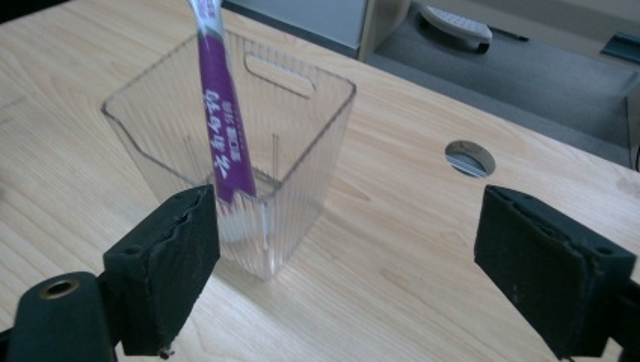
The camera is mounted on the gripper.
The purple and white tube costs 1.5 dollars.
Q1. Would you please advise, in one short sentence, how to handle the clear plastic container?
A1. Please grip it gently by its sides and keep it upright so that nothing tips out.

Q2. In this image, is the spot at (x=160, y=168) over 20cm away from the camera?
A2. No

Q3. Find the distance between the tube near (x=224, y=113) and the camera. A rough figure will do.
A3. 19cm

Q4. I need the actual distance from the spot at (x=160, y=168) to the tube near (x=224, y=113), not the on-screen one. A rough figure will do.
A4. 5cm

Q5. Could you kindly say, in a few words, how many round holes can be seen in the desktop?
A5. One round hole.

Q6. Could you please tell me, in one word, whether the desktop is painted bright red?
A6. No.

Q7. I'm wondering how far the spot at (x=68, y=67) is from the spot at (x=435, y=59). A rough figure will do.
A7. 151cm

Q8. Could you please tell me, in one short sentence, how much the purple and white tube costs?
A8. The purple and white tube costs 1.5 dollars.

